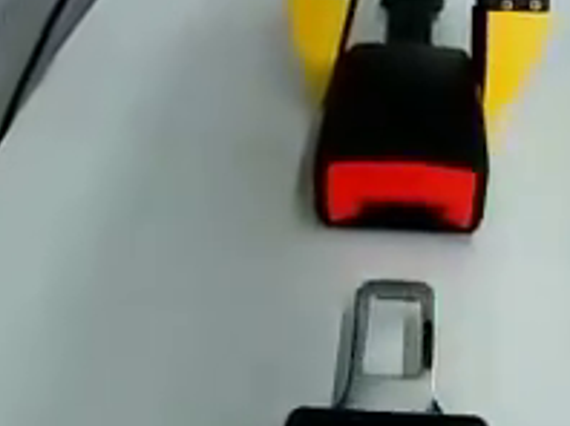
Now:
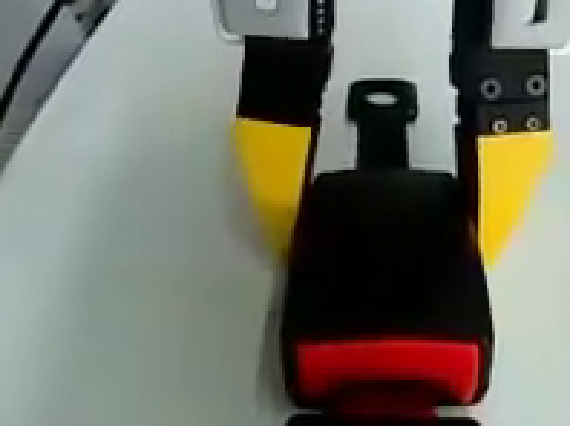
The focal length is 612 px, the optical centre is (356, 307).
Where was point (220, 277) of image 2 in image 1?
[256, 126]
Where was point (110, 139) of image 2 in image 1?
[161, 26]
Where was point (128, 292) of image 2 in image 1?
[176, 137]
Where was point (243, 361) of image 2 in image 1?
[273, 187]
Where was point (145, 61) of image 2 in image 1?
out of view
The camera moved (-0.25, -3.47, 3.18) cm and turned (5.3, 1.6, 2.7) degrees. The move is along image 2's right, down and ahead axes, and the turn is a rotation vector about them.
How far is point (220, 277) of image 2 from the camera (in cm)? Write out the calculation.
Match in image 1: (256, 126)
Lens distortion: too large to triangulate
Depth by eye: about 18.6 cm
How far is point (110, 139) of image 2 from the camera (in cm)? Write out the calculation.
Match in image 1: (161, 26)
Lens distortion: too large to triangulate
Depth by eye: about 23.6 cm
